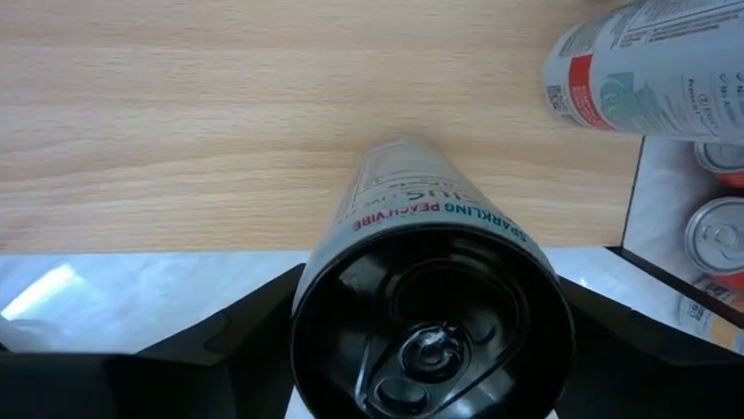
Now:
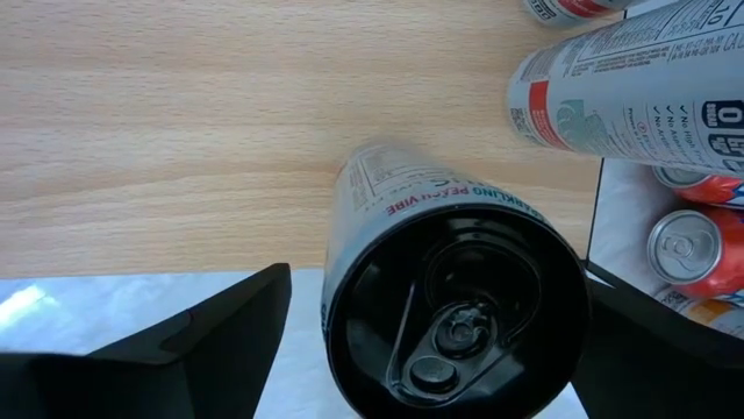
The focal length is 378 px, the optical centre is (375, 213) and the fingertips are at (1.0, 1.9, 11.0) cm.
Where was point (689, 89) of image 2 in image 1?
out of view
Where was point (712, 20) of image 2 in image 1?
out of view
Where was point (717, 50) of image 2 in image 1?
out of view
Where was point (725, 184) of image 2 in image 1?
out of view
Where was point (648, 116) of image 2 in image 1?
[711, 87]
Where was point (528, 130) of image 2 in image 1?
[566, 109]
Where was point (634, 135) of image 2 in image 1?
[692, 109]
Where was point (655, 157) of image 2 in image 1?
[715, 133]
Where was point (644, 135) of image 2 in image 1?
[705, 108]
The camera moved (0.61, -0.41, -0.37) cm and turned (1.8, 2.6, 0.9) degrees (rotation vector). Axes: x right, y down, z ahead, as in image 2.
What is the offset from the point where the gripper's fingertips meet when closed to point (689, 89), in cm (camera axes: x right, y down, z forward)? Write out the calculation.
In image 1: out of view, so can't triangulate
Depth by eye: about 10.2 cm
Right of the camera = (x - centre x) * depth / focal length = (689 - 375) * 10.2 / 378 = 8.5 cm
Down from the camera = (y - centre y) * depth / focal length = (89 - 213) * 10.2 / 378 = -3.3 cm
From the fingertips = (right, down, depth) - fingertips = (8.5, -3.3, 10.2) - (1.0, 1.9, 11.0) = (7.5, -5.2, -0.8) cm
Between the fingers? no
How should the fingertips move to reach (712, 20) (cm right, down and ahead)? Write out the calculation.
In image 1: out of view, so can't triangulate
Depth by eye: about 10.0 cm
Right of the camera = (x - centre x) * depth / focal length = (712 - 375) * 10.0 / 378 = 8.9 cm
Down from the camera = (y - centre y) * depth / focal length = (20 - 213) * 10.0 / 378 = -5.1 cm
From the fingertips = (right, down, depth) - fingertips = (8.9, -5.1, 10.0) - (1.0, 1.9, 11.0) = (7.9, -7.0, -1.0) cm
Between the fingers? no
